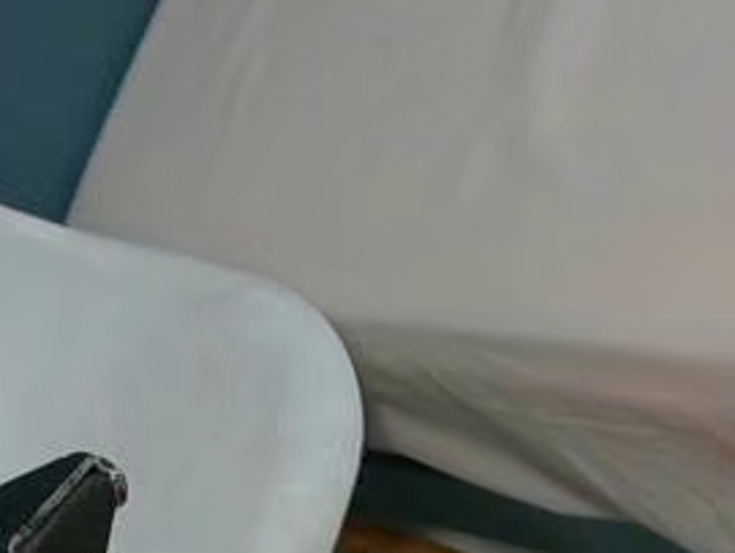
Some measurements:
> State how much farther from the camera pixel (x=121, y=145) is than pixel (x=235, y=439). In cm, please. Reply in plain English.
Around 26.2 cm, I think.
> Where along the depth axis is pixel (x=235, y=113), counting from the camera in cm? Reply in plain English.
Around 84.0 cm.
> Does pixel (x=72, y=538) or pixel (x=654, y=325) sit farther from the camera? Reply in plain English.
My answer is pixel (x=654, y=325).
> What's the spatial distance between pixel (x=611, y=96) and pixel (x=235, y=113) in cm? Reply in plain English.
Around 30.6 cm.
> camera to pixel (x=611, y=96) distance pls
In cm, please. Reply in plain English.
Pixel (x=611, y=96) sits about 65.4 cm away.
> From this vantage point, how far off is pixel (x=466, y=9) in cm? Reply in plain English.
Approximately 76.3 cm.
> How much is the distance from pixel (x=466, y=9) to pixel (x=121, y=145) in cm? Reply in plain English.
They're about 30.3 cm apart.
